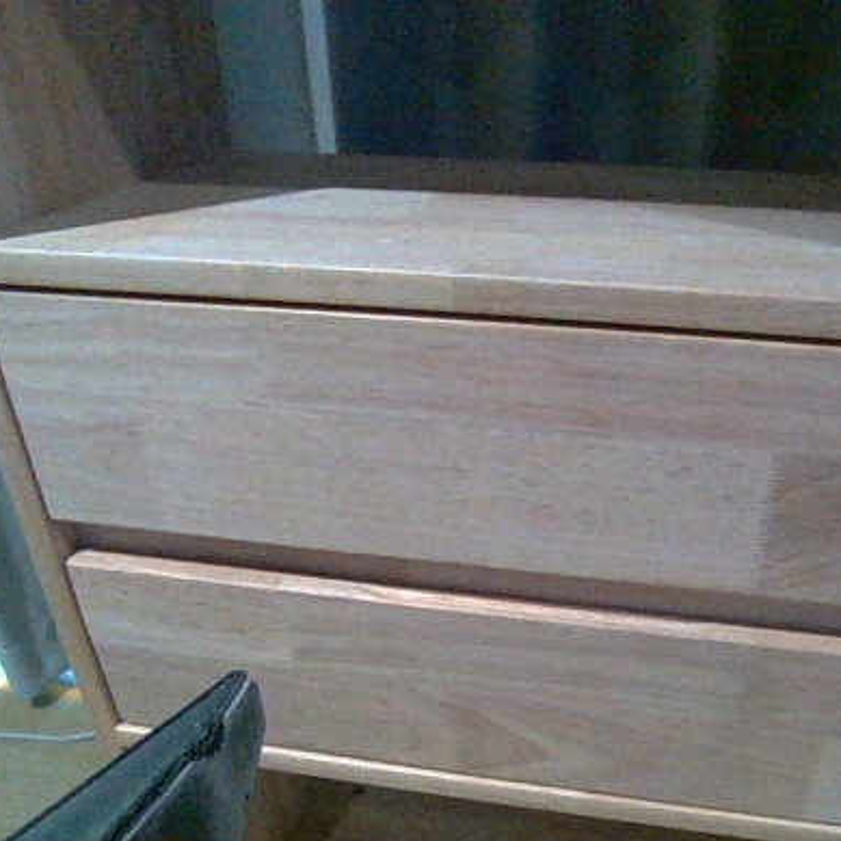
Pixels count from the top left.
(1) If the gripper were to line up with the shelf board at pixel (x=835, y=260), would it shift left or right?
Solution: Right, I think.
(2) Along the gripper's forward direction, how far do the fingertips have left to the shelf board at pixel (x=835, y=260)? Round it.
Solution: 33 centimetres from the fingertips.
